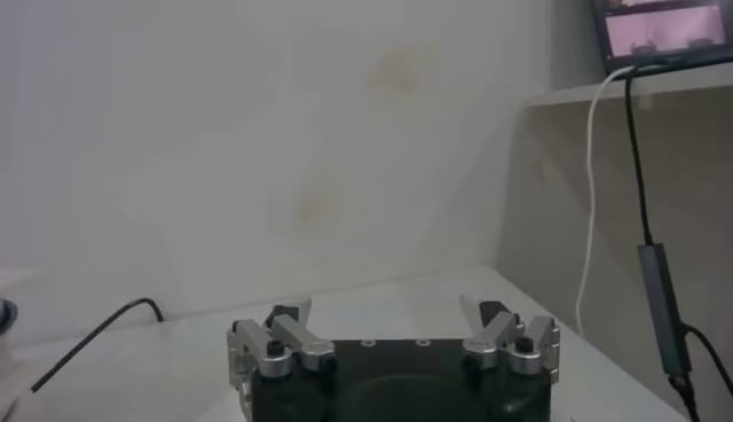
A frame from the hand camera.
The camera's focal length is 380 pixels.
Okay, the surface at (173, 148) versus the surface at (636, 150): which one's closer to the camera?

surface at (636, 150)

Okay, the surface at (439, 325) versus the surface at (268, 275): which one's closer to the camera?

surface at (439, 325)

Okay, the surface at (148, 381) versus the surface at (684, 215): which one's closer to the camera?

surface at (148, 381)

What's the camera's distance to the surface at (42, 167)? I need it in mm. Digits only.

518

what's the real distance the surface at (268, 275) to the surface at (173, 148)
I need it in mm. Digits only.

230

